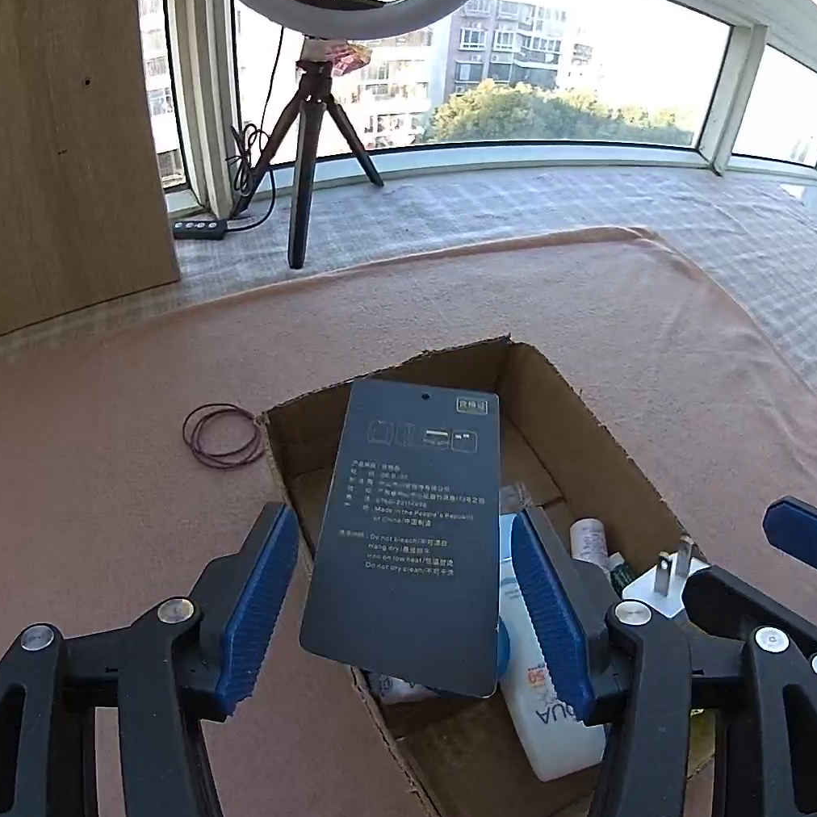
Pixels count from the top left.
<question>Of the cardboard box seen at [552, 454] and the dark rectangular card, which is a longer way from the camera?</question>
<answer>The cardboard box.</answer>
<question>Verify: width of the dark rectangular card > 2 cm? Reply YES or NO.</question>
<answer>YES.</answer>
